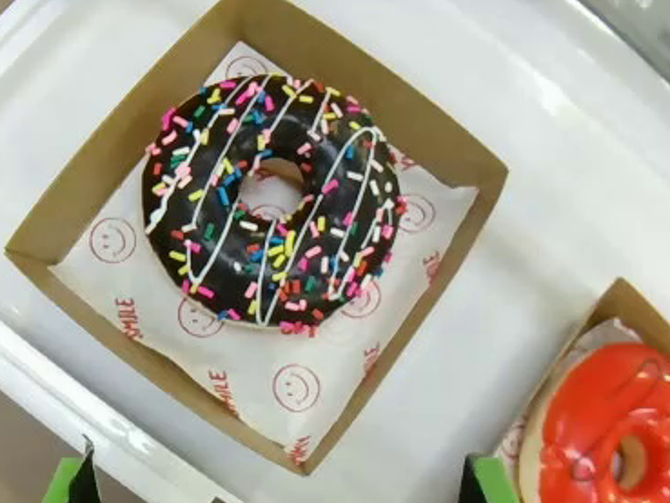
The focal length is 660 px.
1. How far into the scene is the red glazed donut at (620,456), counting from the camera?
24.7 centimeters
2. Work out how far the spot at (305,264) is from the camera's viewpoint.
21.7 centimeters
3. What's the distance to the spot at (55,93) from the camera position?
24.3 centimeters
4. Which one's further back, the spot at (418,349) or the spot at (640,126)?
The spot at (640,126)
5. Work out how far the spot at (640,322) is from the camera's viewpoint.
25.8 centimeters
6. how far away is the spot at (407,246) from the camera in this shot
26.2 centimeters
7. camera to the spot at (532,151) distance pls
29.3 centimeters
